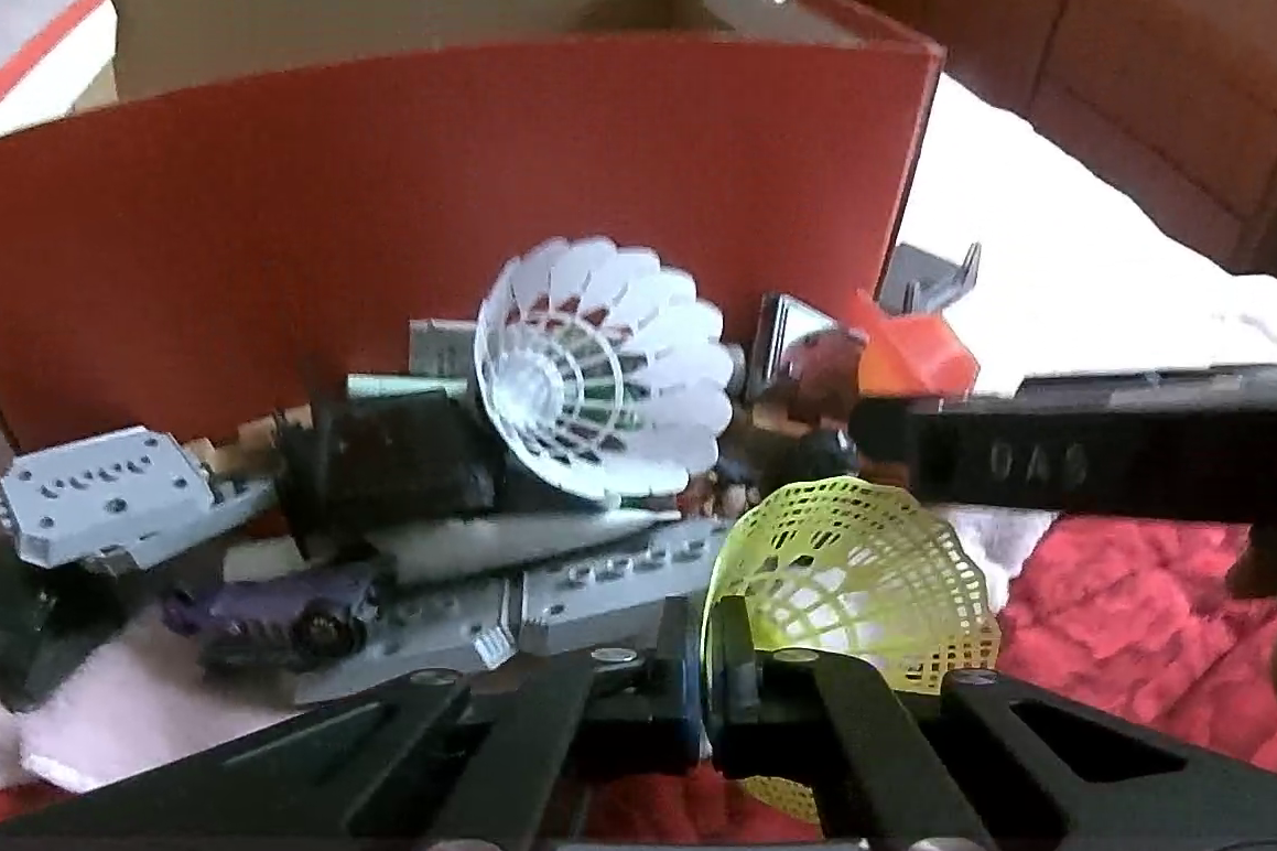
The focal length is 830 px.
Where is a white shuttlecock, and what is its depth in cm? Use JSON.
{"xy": [603, 364], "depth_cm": 22.1}
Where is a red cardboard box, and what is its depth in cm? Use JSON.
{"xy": [315, 144], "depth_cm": 19.5}
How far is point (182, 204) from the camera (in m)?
0.19
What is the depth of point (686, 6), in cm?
42.2
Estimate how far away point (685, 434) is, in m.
0.21
